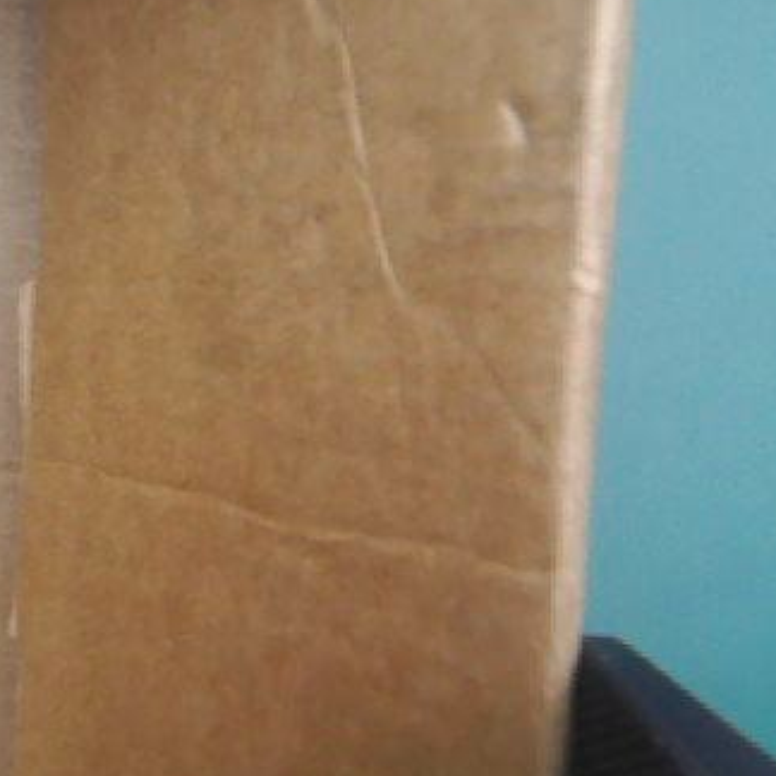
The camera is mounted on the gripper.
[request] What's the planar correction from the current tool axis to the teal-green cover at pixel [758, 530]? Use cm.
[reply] 9.4cm right; 2.6cm down
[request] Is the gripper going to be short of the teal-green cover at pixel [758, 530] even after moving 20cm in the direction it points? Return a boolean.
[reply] False
